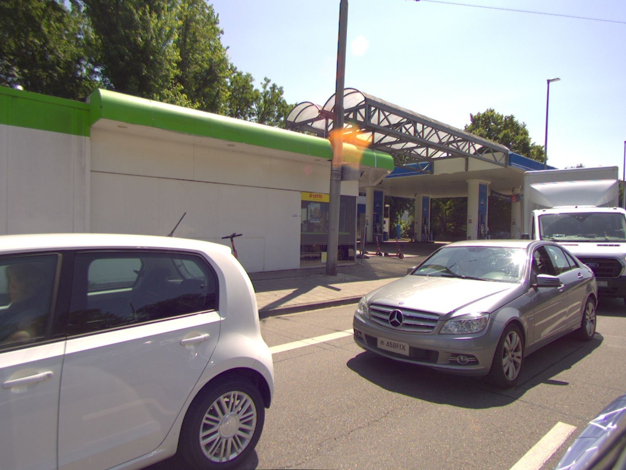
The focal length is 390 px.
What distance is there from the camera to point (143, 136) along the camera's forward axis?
29.1 feet

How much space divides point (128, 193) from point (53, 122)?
6.57ft

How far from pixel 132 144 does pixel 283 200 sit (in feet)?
15.2

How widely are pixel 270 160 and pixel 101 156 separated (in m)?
4.65

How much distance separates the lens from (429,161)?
24.8 m

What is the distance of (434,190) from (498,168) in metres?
13.8

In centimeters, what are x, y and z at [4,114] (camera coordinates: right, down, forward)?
(-577, -215, 690)

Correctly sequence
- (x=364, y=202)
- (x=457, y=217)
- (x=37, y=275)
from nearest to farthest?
(x=37, y=275) < (x=364, y=202) < (x=457, y=217)

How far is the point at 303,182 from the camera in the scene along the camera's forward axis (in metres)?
12.3

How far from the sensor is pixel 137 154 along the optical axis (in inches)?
346

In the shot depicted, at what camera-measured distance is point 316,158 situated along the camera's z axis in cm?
1168

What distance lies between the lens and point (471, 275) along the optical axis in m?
4.92

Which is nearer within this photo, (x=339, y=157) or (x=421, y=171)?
(x=339, y=157)

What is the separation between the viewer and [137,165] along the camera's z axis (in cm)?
878

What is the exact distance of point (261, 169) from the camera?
11200mm

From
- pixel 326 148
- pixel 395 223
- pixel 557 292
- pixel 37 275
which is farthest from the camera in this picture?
pixel 395 223

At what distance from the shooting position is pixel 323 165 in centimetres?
1284

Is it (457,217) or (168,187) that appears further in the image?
(457,217)

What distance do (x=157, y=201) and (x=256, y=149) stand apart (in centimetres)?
312

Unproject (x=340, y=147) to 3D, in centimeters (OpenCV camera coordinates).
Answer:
(79, -247, 1151)

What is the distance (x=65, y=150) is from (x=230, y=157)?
4.01 m

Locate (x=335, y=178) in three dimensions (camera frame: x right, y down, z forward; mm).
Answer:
(646, -1602, 11507)

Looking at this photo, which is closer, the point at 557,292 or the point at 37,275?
the point at 37,275
